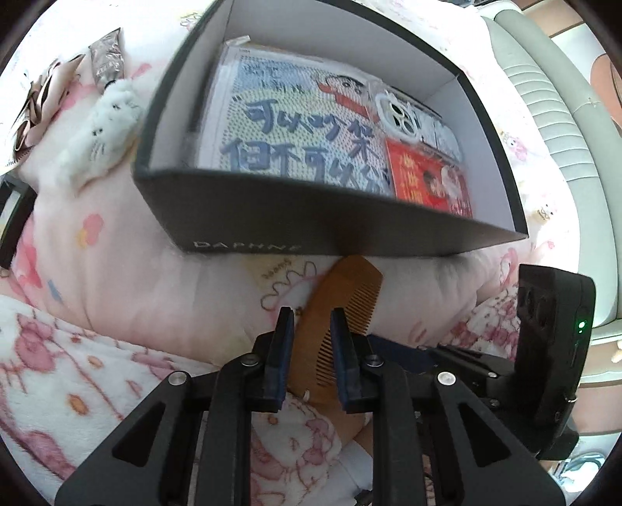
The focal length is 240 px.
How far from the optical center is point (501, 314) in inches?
7.81

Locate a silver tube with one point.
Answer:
(107, 57)

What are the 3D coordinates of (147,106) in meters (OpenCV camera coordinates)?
(-0.128, -0.118, 0.128)

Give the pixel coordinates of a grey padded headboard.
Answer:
(545, 117)

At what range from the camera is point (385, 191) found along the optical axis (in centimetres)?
15.7

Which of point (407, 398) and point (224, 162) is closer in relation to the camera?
point (407, 398)

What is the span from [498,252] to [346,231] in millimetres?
263

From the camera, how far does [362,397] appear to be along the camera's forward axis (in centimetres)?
6.6

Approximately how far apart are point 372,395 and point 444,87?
32.4cm

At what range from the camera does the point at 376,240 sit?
0.136 meters

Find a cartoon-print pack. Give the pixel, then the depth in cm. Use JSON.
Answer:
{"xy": [303, 132], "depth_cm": 13.8}

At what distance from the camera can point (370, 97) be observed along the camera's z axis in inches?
6.46

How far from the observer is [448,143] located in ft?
0.659

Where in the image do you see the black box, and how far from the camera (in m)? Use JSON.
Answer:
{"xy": [311, 218], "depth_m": 0.098}

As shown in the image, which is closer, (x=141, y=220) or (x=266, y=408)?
(x=266, y=408)

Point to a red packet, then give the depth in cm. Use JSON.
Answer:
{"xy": [427, 179], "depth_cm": 17.8}

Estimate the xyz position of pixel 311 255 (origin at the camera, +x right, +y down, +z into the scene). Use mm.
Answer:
(1, 0, 161)

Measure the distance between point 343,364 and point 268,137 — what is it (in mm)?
125

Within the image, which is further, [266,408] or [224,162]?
[224,162]

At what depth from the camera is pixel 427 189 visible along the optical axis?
17.6 cm

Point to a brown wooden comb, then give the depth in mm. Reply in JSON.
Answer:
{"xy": [342, 296], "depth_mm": 152}

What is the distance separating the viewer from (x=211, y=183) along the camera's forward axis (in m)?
0.065

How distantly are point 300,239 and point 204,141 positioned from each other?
78 mm
